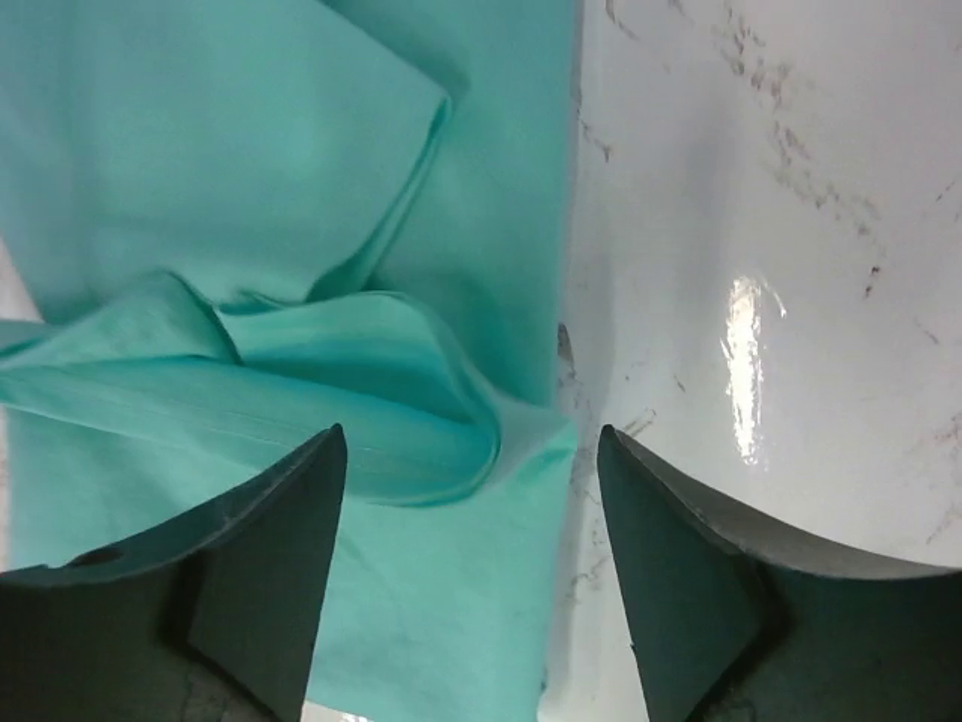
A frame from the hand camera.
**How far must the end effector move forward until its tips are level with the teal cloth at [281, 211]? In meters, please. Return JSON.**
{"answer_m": 0.101}

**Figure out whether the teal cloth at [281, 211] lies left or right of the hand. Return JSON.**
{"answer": "left"}

